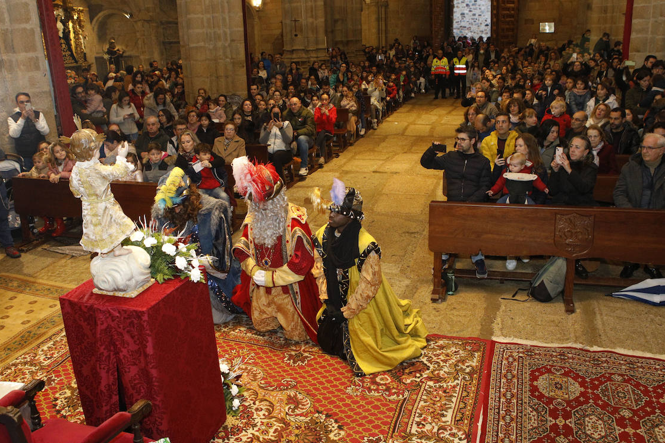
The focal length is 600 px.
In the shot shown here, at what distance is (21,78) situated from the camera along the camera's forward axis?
8153 mm

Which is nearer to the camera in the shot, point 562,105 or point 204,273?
point 204,273

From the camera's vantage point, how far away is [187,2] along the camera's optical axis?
1213 centimetres

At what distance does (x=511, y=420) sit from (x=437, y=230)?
2093 mm

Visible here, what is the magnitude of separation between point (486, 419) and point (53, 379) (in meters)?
3.26

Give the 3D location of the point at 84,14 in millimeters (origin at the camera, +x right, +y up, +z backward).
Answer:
(-8202, 6856, -19454)

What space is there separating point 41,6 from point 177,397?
702 centimetres

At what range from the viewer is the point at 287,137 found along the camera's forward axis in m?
9.69

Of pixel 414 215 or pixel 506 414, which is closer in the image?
pixel 506 414

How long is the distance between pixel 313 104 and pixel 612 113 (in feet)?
20.3

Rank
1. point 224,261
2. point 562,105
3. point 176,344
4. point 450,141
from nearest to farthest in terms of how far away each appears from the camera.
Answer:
point 176,344 < point 224,261 < point 562,105 < point 450,141

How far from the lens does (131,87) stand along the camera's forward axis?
12654mm

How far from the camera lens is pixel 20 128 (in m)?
7.85

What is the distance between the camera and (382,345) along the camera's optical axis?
15.4ft

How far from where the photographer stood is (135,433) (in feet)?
9.69

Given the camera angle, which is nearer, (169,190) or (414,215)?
(169,190)

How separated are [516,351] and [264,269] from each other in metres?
2.10

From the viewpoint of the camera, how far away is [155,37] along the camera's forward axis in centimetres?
2099

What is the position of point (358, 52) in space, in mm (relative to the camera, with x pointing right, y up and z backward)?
(1010, 6689, -23438)

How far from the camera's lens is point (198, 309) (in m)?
3.77

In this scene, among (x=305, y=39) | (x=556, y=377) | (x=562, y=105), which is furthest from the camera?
(x=305, y=39)

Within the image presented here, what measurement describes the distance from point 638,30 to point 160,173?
9127mm

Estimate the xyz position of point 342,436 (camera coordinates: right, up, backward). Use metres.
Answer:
(0.06, -1.39, -3.89)
